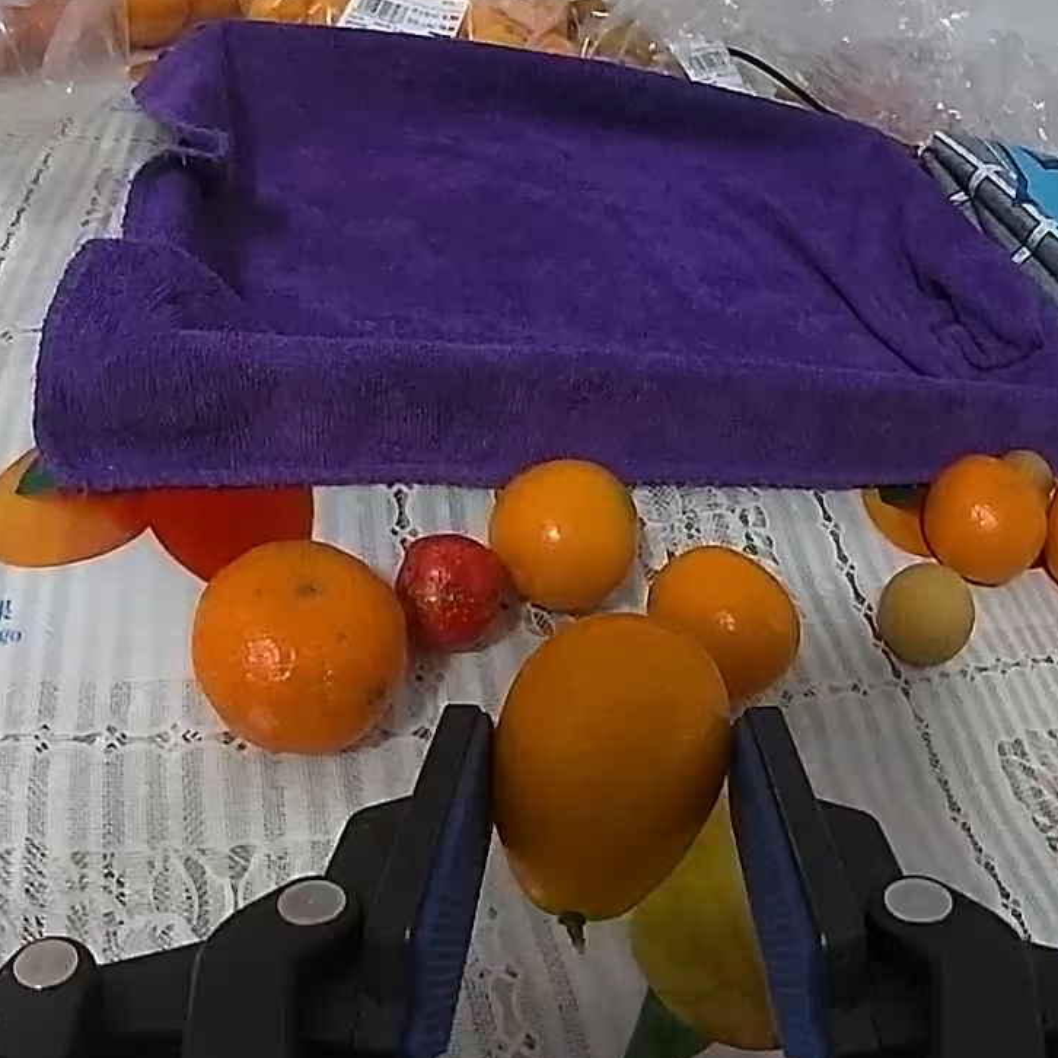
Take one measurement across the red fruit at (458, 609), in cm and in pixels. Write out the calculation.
Actual size: about 2.5 cm
Opposite edges: (443, 534), (467, 651)
Size in pixels = sqrt((467 - 443)^2 + (651 - 534)^2) = 119 px
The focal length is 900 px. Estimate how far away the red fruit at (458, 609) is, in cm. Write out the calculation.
Depth = focal length * actual size / size in pixels = 900 * 2.5 / 119 = 18.9 cm
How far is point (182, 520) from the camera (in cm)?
18.8
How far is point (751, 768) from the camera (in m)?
0.099
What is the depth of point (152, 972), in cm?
6.8
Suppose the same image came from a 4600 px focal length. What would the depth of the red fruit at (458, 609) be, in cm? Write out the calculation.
Depth = focal length * actual size / size in pixels = 4600 * 2.5 / 119 = 96.6 cm
